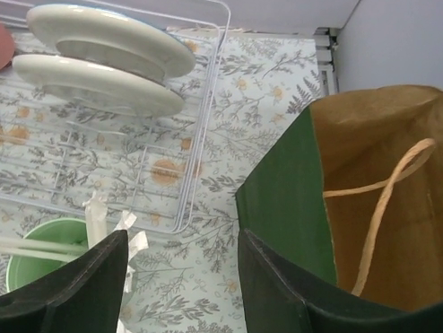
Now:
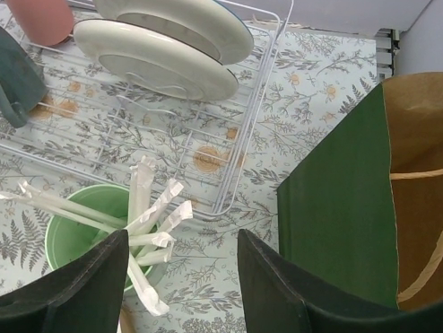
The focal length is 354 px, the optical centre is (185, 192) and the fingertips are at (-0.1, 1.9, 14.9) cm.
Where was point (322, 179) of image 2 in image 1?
[271, 191]
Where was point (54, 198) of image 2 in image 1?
[10, 241]
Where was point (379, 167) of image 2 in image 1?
[314, 186]
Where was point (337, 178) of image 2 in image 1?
[283, 191]
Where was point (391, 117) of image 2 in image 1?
[323, 133]
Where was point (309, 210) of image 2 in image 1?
[264, 218]
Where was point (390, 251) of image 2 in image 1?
[330, 266]
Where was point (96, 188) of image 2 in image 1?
[52, 222]
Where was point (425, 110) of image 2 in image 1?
[354, 122]
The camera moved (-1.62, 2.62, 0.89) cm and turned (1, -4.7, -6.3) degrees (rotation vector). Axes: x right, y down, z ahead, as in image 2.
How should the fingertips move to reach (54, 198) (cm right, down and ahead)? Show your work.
In image 1: (10, 241)
Lens distortion: small
Corrected for the turn = (10, 241) rotated by (-1, 4.7, 6.3) degrees = (40, 228)
Parallax in y = 228 - 198 = 30 px
Pixels from centre = 228 - 192 = 36 px
Depth = (focal length · move down - pixels from centre · move ahead) / parallax = (354 · 2.62 - 36 · 0.89) / 30 = (927.48 - 32.04) / 30 = 895.44 / 30 = 29.8 cm
Right of the camera = (x - centre x) · depth / focal length = (54 - 185) · 29.8 / 354 = -11.0 cm
Down from the camera = (y - centre y) · depth / focal length = (198 - 192) · 29.8 / 354 = 0.5 cm
Offset = (right, down, depth) - fingertips = (-11.0, 0.5, 29.8) - (-0.1, 1.9, 14.9) = (-10.9, -1.4, 14.9) cm
Is that point where the fingertips would close? no
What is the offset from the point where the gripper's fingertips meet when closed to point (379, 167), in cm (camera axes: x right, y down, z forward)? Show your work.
In image 1: (314, 186)
Lens distortion: small
Corrected for the turn = (314, 186) rotated by (-1, 4.7, 6.3) degrees = (347, 208)
Parallax in y = 208 - 167 = 41 px
Pixels from centre = 208 - 192 = 16 px
Depth = (focal length · move down - pixels from centre · move ahead) / parallax = (354 · 2.62 - 16 · 0.89) / 41 = (927.48 - 14.24) / 41 = 913.24 / 41 = 22.3 cm
Right of the camera ≈ 12.4 cm
Down from the camera ≈ -1.6 cm
Offset = (right, down, depth) - fingertips = (12.4, -1.6, 22.3) - (-0.1, 1.9, 14.9) = (12.5, -3.5, 7.4) cm
Is that point where the fingertips would close? no
